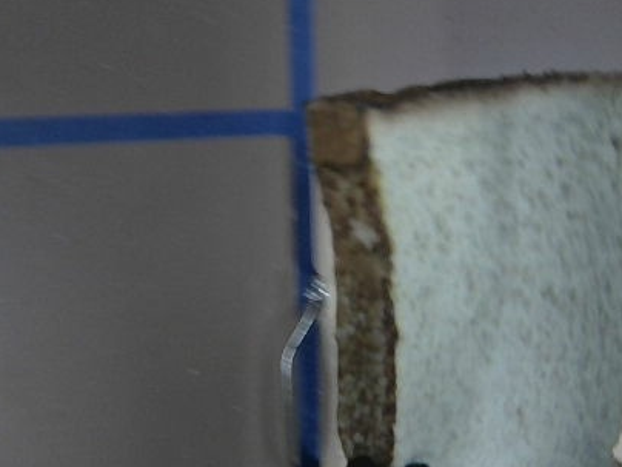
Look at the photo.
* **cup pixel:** not found
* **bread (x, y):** (502, 310)
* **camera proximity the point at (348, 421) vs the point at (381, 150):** the point at (381, 150)
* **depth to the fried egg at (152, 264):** no fried egg in view
